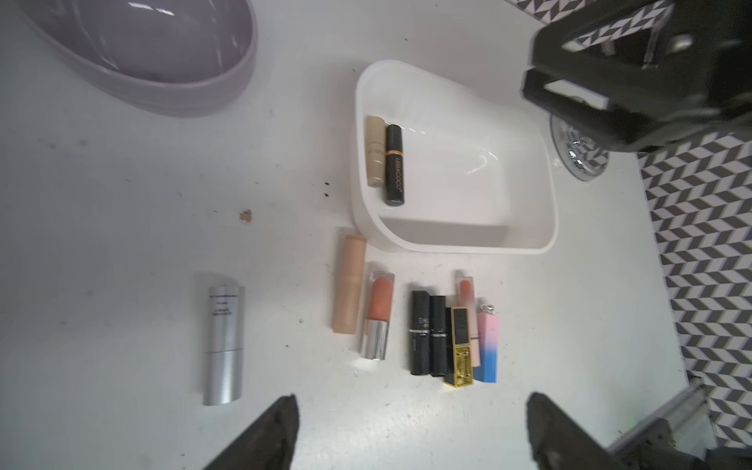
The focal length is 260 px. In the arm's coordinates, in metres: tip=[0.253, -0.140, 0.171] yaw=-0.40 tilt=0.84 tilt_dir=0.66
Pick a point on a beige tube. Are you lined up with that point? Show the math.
Beige tube: pixel (353, 250)
Going straight down, the gripper lands at: (312, 354)
Gap right in the image ≈ 0.028 m
Gap up in the image ≈ 0.087 m
Image right, in the arm's axes = (cos(yaw), sin(yaw)) = (cos(-0.40), sin(-0.40)) = (0.921, -0.389)
Image up, in the arm's axes = (-sin(yaw), cos(yaw)) = (0.389, 0.921)
Move = gap right × image right + gap up × image up = 0.028 × (0.921, -0.389) + 0.087 × (0.389, 0.921) = (0.060, 0.069) m
Goal = tip + move = (0.253, -0.140) + (0.060, 0.069) = (0.313, -0.071) m
Length of the move = √(0.060² + 0.069²) = 0.091 m
Lined up (within 0.02 m)? 0.091 ≥ 0.02, so no
